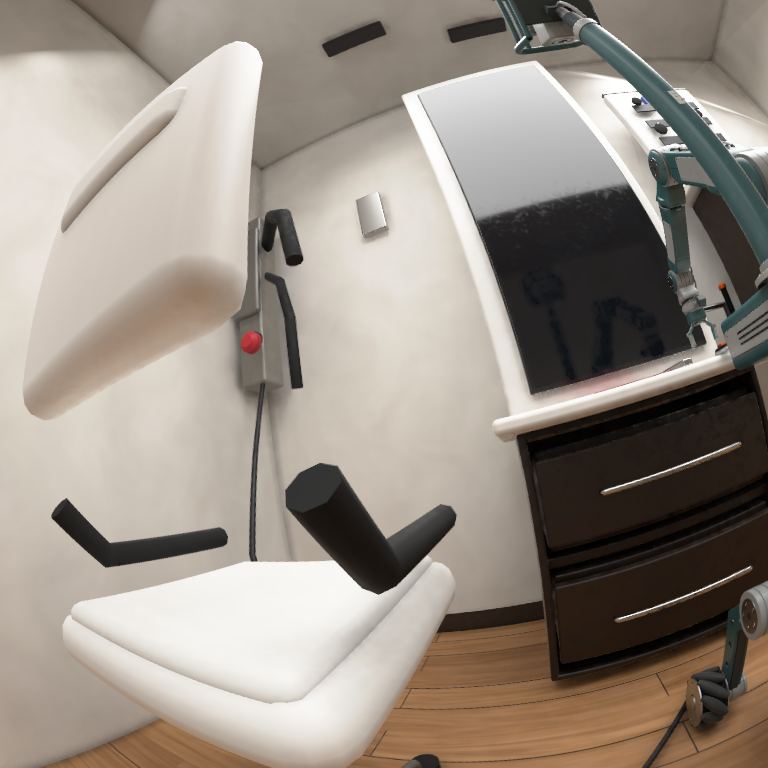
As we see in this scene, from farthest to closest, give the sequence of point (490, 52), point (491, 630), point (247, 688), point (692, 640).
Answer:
1. point (490, 52)
2. point (491, 630)
3. point (692, 640)
4. point (247, 688)

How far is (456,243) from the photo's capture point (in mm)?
1639

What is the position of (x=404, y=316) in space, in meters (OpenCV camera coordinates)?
(0.095, -0.312, 1.664)

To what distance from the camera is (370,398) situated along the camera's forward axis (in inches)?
64.87

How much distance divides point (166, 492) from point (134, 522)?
0.182m

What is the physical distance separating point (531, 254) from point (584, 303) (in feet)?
0.838

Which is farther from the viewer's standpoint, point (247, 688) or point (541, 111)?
point (541, 111)

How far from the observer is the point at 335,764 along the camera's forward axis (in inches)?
5.93

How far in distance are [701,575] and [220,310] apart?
1168 mm

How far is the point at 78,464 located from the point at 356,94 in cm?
244.7

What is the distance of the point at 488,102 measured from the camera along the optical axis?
1340mm

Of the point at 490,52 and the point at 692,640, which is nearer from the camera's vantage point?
the point at 692,640

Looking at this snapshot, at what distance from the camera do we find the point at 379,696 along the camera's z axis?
0.711 ft

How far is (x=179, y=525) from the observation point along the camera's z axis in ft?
3.629

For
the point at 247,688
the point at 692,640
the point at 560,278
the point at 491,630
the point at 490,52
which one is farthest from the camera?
the point at 490,52

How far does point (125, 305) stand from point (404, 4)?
226.5cm

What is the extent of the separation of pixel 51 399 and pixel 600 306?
1.359 m

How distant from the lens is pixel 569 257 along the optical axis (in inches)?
43.51

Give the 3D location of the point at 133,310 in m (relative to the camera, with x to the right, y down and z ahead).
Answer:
(-0.187, -0.055, 0.225)

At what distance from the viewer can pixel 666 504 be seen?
69.5 centimetres

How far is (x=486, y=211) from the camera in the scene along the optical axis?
4.084 ft

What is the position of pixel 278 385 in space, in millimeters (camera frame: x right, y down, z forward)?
(-506, 7, 1699)

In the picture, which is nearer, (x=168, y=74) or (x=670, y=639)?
(x=670, y=639)
